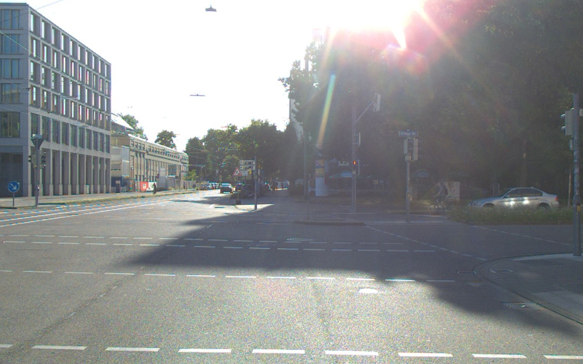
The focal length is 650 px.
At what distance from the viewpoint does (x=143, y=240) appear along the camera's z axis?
17505 mm

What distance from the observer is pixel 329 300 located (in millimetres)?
9020

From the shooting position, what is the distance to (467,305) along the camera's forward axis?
349 inches

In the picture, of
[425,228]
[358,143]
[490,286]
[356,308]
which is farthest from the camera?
[358,143]

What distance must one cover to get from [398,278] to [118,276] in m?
4.84

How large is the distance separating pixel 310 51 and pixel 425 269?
40.4 metres

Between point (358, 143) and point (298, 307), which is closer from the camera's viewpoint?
point (298, 307)

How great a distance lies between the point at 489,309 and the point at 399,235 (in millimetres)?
11347

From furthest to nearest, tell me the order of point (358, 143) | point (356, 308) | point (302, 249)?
point (358, 143)
point (302, 249)
point (356, 308)

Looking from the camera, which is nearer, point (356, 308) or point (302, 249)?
point (356, 308)

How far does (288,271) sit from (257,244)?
532 centimetres

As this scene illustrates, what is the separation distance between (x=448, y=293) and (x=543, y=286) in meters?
1.73

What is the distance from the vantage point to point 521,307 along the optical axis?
8798 mm

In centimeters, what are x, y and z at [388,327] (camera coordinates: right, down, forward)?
(110, 158, 738)

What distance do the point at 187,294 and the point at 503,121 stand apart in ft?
152

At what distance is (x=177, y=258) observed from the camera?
45.5ft

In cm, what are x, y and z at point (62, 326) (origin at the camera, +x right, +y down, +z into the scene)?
(-248, 149, 709)

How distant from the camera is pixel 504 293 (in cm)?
998

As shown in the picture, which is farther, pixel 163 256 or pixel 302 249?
pixel 302 249

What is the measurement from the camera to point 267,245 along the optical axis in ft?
55.6

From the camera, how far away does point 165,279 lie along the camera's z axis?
35.2 ft

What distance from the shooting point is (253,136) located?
7710 cm

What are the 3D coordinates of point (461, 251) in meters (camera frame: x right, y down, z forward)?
(4.17, 1.65, 15.94)
